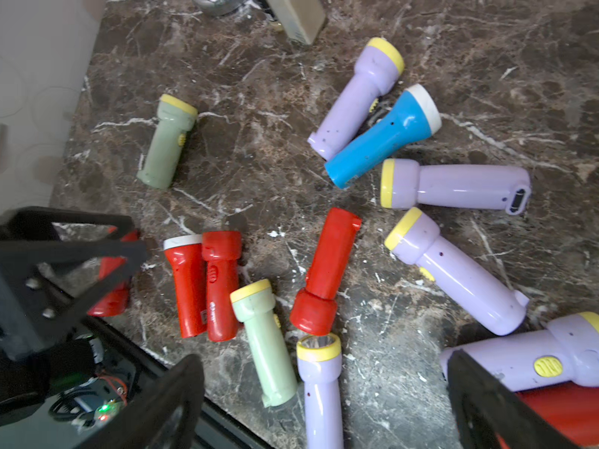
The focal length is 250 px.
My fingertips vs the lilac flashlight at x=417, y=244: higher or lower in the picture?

In the picture, the fingertips appear lower than the lilac flashlight at x=417, y=244.

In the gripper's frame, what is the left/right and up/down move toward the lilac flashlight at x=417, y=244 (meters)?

Move 0.080 meters to the right and 0.026 meters down.

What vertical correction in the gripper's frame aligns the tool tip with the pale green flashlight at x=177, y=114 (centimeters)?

Shift 5.8 centimeters up.

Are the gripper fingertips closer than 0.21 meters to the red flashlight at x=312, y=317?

yep

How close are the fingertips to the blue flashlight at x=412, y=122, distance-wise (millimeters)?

Looks like 211 millimeters.

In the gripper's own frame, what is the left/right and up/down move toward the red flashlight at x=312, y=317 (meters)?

The alignment correction needed for the red flashlight at x=312, y=317 in the gripper's frame is 0.013 meters to the left and 0.099 meters down.

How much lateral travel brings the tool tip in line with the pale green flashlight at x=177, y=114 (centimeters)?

Roughly 20.4 centimeters to the left.

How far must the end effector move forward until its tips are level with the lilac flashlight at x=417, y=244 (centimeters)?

Around 12.7 centimeters to go.

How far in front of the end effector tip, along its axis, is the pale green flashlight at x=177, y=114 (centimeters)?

Approx. 30.6 centimeters.

